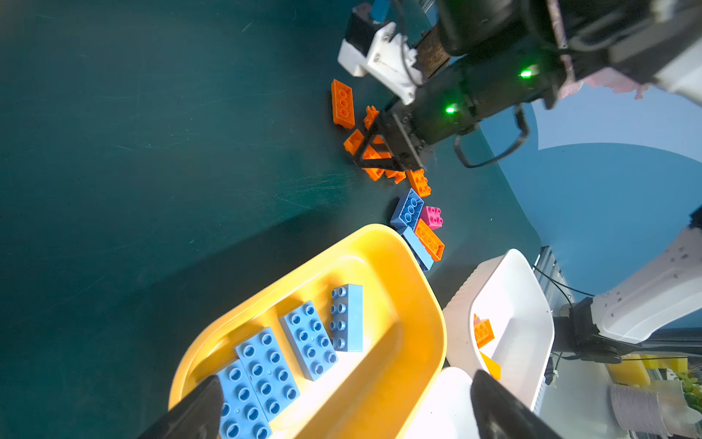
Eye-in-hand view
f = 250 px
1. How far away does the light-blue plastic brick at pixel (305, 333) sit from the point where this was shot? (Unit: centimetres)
23.4 cm
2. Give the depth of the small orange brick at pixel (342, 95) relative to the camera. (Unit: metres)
0.360 m
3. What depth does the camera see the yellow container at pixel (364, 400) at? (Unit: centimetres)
26.9 cm
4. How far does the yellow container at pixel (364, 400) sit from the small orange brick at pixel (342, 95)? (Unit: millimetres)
371 mm
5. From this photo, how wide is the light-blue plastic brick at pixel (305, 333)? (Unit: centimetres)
3.5 cm
